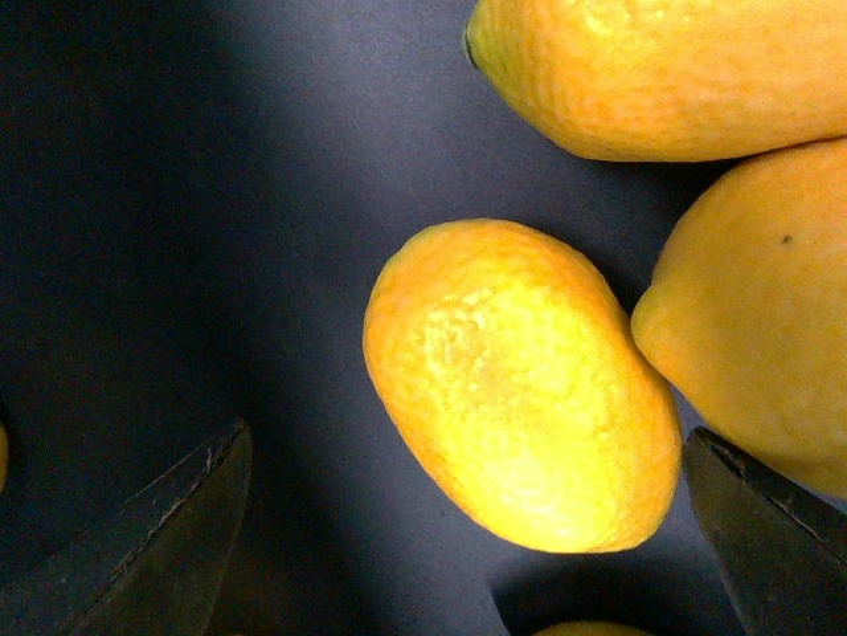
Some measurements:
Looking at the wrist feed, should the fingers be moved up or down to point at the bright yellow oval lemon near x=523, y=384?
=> up
